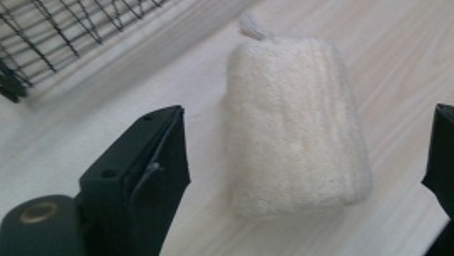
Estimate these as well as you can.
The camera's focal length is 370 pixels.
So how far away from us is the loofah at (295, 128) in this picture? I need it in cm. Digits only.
15.3
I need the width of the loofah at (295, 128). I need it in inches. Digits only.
2.4
